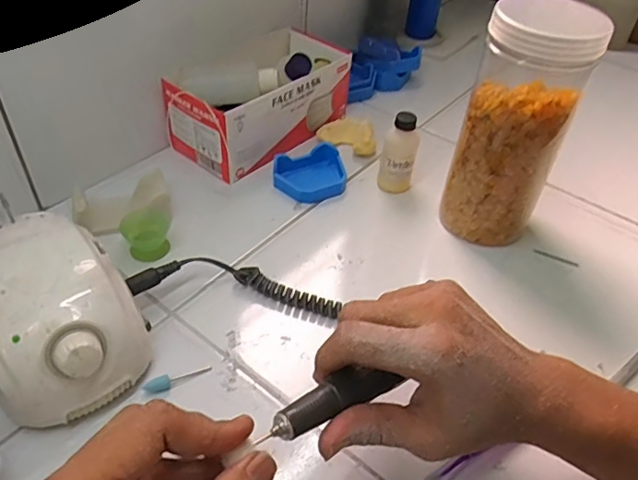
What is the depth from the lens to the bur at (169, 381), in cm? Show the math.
Edge pixels: (144, 391), (210, 366)
Real size across the view ~ 5.3 cm
Size in the image = sqrt((210 - 144)**2 + (391 - 366)**2) = 71 px
Focal length ~ 530 px
Depth = focal length * real size / size in the image = 530 * 5.3 / 71 = 39.6 cm
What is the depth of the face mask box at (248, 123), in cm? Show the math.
Edge pixels: (168, 137), (352, 61)
Real size across the view ~ 23.0 cm
Size in the image = sqrt((352 - 168)**2 + (137 - 61)**2) = 199 px
Depth = focal length * real size / size in the image = 530 * 23.0 / 199 = 61.3 cm
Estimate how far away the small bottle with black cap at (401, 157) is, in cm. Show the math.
Edge pixels: (407, 111), (390, 193)
Real size across the view ~ 8.8 cm
Size in the image = sqrt((407 - 390)**2 + (193 - 111)**2) = 84 px
Depth = focal length * real size / size in the image = 530 * 8.8 / 84 = 55.5 cm
